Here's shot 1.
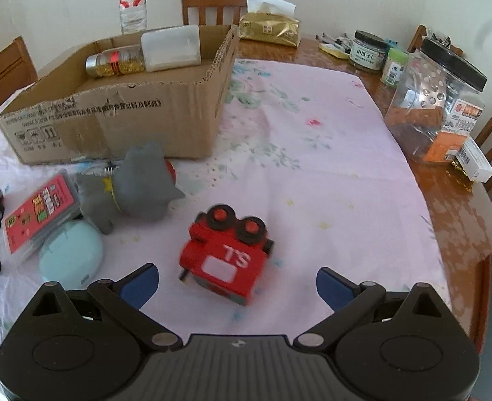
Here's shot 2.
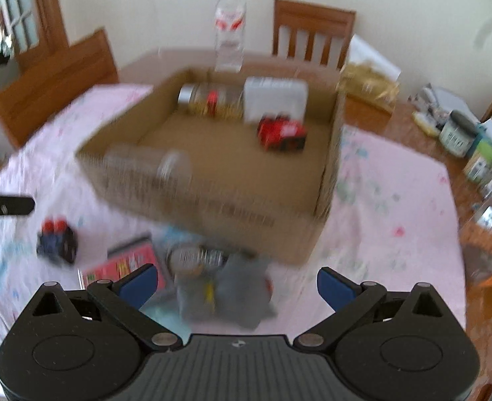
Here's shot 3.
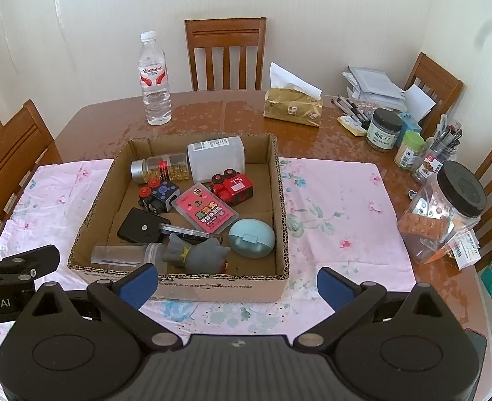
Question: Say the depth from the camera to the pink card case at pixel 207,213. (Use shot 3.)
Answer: 333 mm

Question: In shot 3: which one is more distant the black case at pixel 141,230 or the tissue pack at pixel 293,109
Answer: the tissue pack

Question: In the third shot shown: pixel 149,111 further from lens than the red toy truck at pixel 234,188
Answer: yes

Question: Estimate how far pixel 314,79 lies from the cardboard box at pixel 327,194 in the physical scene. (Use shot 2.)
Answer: 423 mm

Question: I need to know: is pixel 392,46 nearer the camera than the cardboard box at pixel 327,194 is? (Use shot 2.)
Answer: no

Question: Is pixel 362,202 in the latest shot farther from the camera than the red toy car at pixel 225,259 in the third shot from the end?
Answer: yes

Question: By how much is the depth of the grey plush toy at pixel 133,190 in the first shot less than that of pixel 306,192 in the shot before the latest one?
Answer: 109 mm

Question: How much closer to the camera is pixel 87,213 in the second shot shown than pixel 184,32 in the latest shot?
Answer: 758 mm

